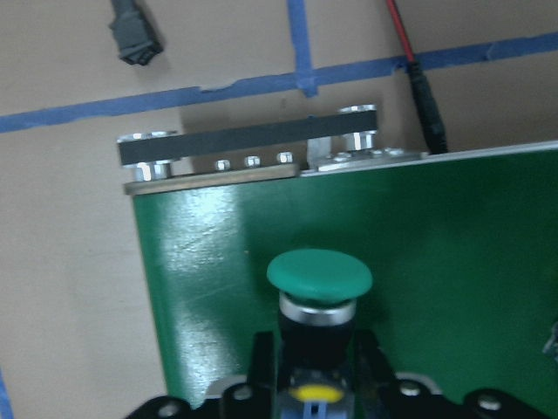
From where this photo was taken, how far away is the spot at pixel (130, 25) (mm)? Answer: 224
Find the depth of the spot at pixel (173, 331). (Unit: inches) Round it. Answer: 8
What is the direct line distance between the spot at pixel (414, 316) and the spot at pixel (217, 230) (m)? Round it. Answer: 0.10
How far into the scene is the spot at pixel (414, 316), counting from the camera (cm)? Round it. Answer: 18
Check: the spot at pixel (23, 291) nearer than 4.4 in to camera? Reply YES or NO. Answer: NO
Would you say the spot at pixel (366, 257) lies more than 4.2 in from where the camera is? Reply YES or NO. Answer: YES
